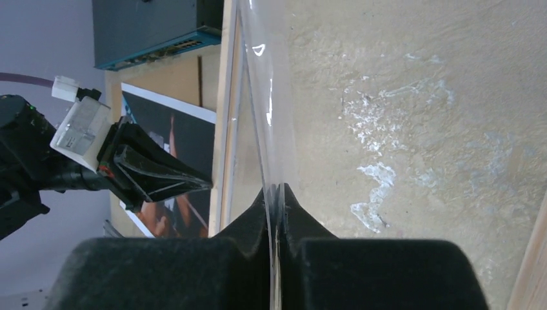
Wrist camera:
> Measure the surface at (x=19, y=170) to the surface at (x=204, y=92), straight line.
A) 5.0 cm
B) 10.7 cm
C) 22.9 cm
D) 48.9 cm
C
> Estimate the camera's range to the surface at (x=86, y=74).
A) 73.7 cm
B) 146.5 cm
A
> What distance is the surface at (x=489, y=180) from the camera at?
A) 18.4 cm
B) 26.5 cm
A
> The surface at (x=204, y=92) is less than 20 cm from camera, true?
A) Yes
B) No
B
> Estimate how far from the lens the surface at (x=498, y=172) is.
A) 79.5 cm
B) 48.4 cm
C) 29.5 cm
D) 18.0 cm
D
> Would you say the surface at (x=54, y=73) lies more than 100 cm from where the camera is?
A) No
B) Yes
A
